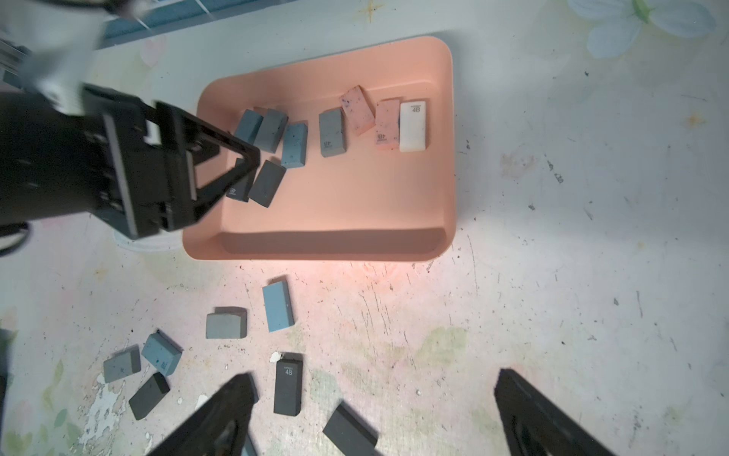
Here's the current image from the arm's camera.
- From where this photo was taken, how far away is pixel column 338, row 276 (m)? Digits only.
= 0.262
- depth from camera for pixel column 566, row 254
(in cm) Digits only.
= 21.5
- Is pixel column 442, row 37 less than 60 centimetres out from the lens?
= yes
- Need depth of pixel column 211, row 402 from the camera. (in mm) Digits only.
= 77
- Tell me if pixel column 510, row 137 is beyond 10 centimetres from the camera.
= yes
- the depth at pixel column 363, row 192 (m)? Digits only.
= 0.267
